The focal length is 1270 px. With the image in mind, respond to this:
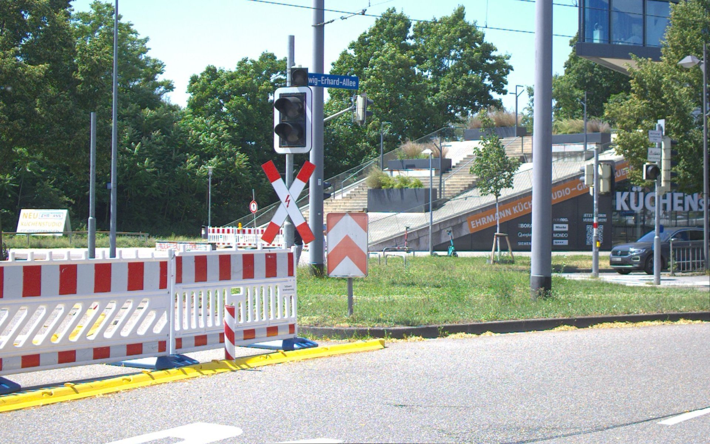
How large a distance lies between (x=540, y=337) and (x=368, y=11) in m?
14.4

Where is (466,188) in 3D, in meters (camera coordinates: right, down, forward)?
(5.82, -1.44, 64.47)

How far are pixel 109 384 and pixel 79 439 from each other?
2089mm

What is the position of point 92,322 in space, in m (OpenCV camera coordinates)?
(-3.33, 1.33, 16.22)

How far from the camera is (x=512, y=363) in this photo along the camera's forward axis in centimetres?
1281

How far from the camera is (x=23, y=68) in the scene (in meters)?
44.0

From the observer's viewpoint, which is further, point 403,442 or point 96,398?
point 96,398

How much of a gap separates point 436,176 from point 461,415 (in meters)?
62.6

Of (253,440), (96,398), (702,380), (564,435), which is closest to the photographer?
(253,440)

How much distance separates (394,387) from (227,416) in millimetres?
2201

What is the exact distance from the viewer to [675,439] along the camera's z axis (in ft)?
29.6

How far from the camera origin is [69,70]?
46.9 metres

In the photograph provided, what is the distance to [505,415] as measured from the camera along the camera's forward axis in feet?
31.9

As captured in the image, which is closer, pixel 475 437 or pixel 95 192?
pixel 475 437

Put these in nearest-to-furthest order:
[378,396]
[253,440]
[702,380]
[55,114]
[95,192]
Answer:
1. [253,440]
2. [378,396]
3. [702,380]
4. [55,114]
5. [95,192]

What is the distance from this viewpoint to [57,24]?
1724 inches

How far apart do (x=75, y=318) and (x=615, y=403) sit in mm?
8524

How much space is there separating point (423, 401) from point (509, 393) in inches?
41.2

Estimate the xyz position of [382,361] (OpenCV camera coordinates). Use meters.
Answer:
(0.30, 1.44, 12.77)

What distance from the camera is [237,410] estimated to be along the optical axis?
947 centimetres

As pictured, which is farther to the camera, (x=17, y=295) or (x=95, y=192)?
(x=95, y=192)

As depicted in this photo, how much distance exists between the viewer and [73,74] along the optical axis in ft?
140

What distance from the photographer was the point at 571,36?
812 inches
